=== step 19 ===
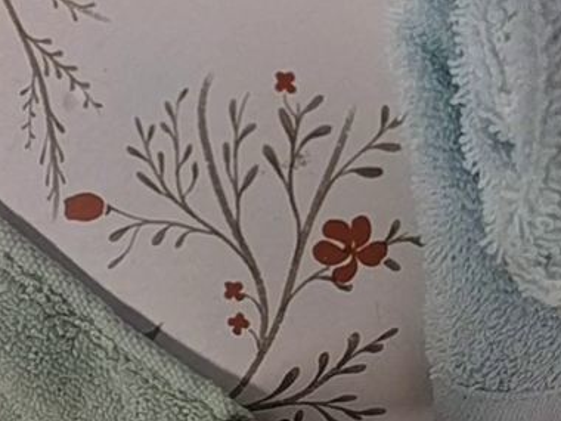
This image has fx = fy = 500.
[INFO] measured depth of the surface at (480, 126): 0.068 m
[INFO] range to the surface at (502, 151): 0.063 m
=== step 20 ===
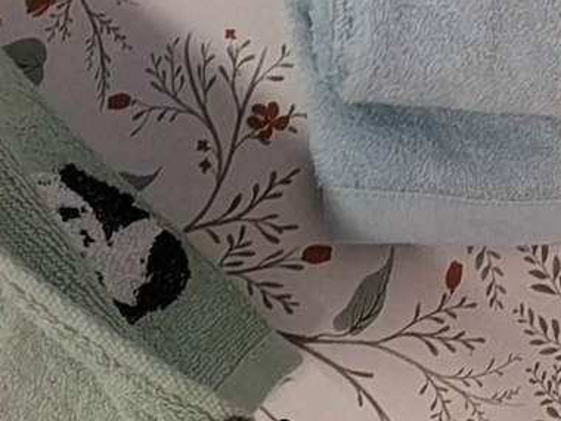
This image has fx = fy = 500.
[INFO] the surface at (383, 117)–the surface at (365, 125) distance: 0.008 m
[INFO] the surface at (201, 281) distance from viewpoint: 0.156 m
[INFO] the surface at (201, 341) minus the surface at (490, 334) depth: -0.024 m
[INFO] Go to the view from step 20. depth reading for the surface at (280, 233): 0.167 m
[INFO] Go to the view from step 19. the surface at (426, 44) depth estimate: 0.078 m
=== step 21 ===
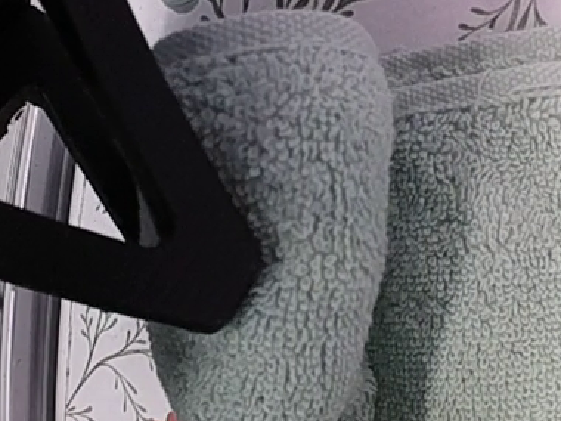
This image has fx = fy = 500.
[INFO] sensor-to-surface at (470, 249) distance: 0.097 m
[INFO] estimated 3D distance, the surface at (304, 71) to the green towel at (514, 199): 0.050 m
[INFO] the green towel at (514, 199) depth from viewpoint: 0.094 m
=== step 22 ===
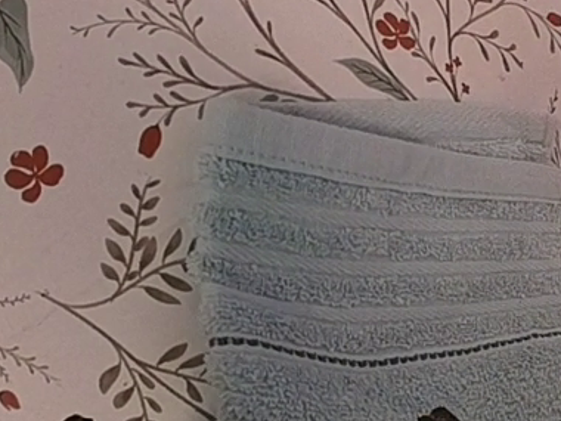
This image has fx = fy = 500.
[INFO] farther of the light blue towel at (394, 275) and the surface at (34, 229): The light blue towel at (394, 275)
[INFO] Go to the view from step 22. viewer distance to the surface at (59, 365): 0.133 m
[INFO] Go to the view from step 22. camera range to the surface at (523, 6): 0.194 m
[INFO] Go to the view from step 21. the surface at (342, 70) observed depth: 0.080 m
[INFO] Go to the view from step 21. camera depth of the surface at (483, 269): 0.095 m
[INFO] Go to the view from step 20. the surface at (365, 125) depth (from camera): 0.152 m
